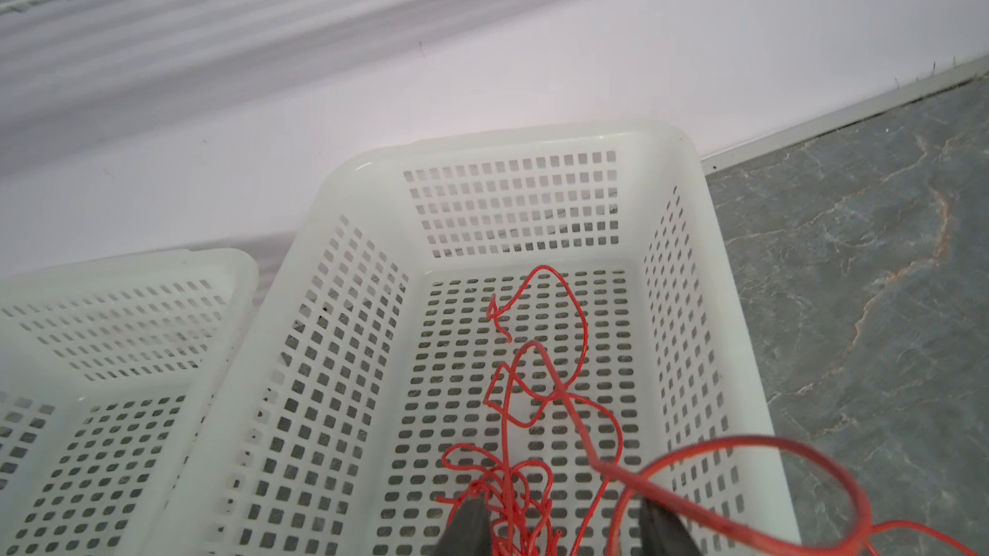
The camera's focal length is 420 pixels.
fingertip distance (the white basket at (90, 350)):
44 cm
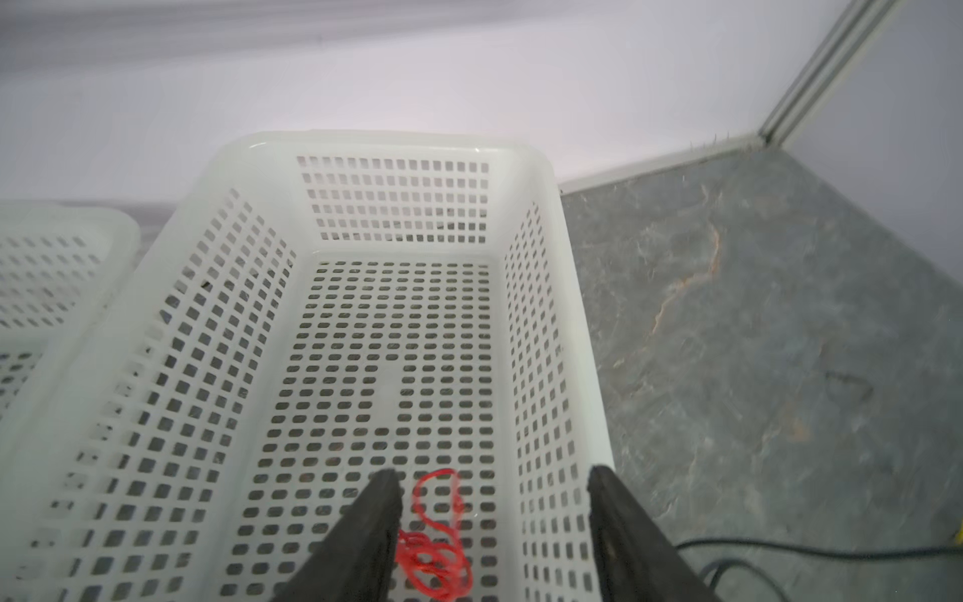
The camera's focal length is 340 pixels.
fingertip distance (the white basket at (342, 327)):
24 cm
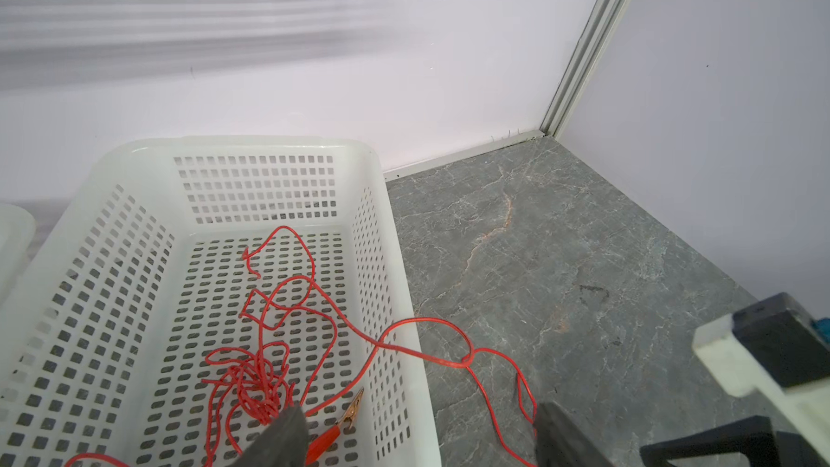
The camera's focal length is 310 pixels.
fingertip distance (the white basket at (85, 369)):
29 cm
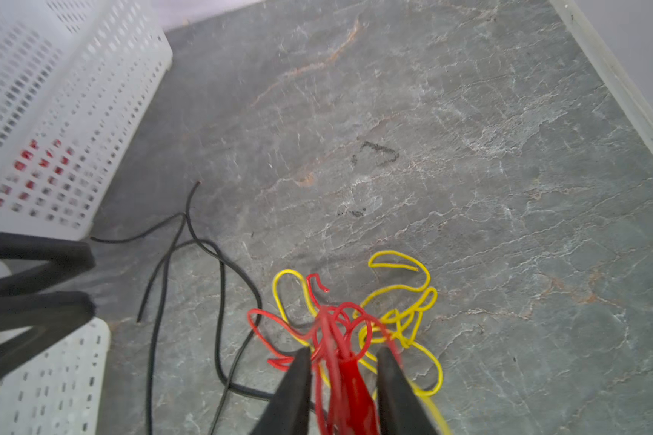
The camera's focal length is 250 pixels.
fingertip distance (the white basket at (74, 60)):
34 cm
